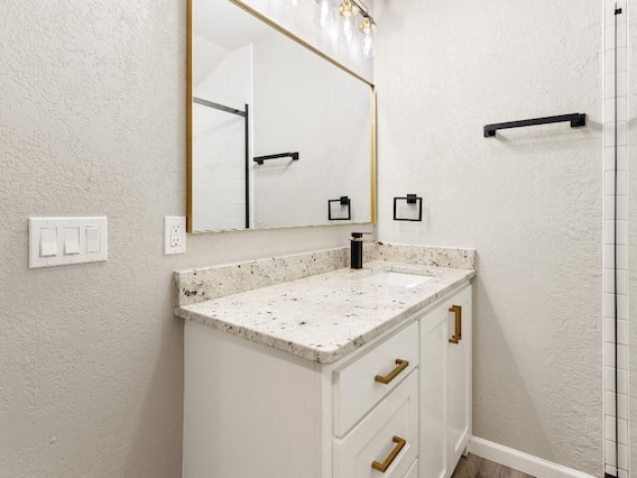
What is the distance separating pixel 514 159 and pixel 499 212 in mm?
233

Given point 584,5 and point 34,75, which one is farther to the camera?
point 584,5

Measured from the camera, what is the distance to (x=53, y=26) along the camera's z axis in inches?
33.6

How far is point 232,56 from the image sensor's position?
1.25m

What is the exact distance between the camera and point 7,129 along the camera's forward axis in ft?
2.59

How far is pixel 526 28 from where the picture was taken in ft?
5.17

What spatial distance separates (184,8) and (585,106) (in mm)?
1498

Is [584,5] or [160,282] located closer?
[160,282]

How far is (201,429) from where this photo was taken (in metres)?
1.06

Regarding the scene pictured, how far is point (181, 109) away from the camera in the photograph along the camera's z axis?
1.11 m

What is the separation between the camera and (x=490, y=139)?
1660mm

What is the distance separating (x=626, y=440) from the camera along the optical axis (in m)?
1.25

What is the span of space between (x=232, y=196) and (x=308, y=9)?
37.0 inches

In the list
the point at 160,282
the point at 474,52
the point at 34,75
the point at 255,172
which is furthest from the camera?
the point at 474,52

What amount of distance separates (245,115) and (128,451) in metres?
1.08

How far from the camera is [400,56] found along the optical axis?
6.27 feet

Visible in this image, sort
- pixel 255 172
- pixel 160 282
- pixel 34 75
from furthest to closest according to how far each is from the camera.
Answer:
pixel 255 172 > pixel 160 282 > pixel 34 75

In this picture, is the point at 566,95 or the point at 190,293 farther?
the point at 566,95

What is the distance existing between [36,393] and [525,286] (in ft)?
5.60

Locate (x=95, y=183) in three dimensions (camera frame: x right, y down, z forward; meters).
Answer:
(-0.55, -0.14, 0.93)

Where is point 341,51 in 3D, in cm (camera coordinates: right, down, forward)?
(11, -91, 180)

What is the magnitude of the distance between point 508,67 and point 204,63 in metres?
1.29

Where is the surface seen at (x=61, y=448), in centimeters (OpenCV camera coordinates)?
(-61, 49, 88)
